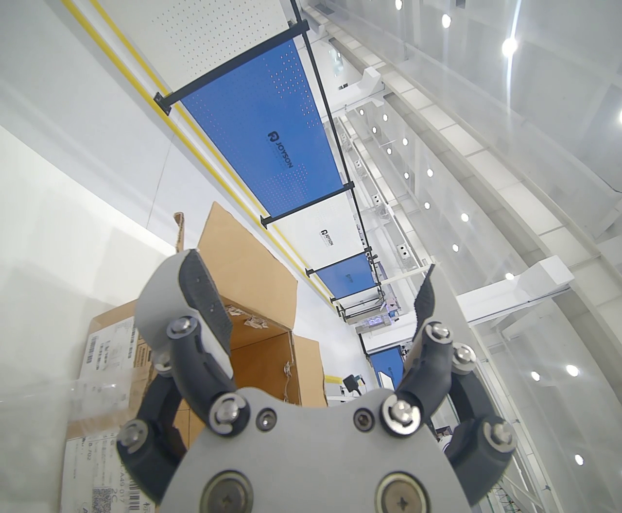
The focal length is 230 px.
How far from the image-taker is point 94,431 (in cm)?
21.2

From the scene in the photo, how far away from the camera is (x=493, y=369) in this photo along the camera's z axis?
6089 millimetres

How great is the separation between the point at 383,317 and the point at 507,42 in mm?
7198

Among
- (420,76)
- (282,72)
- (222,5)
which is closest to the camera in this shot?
(222,5)

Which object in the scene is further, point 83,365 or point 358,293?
point 358,293

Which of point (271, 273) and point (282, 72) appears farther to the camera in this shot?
point (282, 72)

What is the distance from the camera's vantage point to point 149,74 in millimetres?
1588

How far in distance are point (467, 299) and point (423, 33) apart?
816.3 cm

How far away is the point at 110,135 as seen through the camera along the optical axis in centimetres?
114.3

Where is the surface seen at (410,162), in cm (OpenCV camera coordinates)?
(319.1, -319.2, 776.5)

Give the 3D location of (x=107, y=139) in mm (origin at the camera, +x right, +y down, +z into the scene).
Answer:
(-1072, -599, 1120)

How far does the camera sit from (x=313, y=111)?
189.6 cm

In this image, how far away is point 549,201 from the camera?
16.643ft

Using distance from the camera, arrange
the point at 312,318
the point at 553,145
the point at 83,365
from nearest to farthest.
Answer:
the point at 83,365
the point at 312,318
the point at 553,145

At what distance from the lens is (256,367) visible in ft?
1.676

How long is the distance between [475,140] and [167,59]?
7.444 m

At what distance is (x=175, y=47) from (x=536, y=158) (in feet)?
24.456

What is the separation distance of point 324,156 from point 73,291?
2.225 m

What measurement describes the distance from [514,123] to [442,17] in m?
3.735

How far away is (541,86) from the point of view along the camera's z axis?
4526mm

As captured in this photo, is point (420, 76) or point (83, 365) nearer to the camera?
point (83, 365)

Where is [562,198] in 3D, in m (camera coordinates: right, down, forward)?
(5.749, -1.355, 4.986)

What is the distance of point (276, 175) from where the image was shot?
7.652 feet
